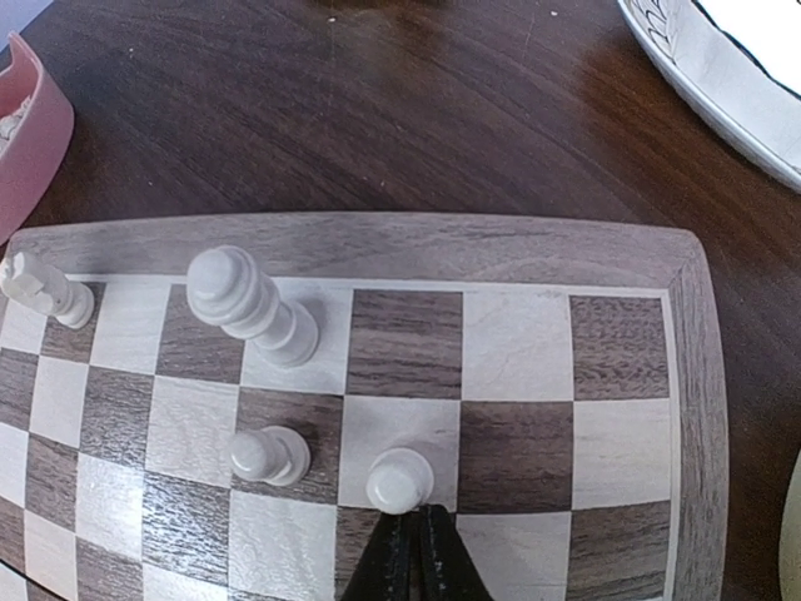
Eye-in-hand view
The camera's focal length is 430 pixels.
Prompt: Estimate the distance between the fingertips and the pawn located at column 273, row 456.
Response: 1.5 inches

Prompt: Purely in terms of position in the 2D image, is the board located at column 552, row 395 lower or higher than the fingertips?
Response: higher

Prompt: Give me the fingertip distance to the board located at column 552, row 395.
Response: 1.9 inches

